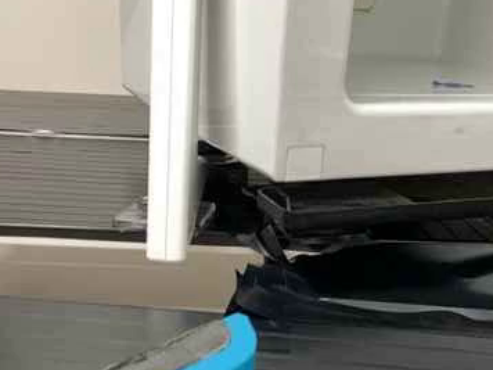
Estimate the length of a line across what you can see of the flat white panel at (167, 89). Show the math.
Real size ≈ 2.1 cm
Edges: (150, 89), (198, 90)
Apparent size = √((198 − 150)² + (90 − 89)²) = 48 px
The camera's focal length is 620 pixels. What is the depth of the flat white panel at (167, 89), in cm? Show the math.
Depth = focal length × real size / apparent size = 620 × 2.1 / 48 = 27.1 cm
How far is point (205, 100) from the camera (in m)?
0.329
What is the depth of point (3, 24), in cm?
109.8
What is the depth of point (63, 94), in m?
0.777
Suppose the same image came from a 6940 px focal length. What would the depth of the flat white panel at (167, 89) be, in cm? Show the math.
Depth = focal length × real size / apparent size = 6940 × 2.1 / 48 = 303.6 cm
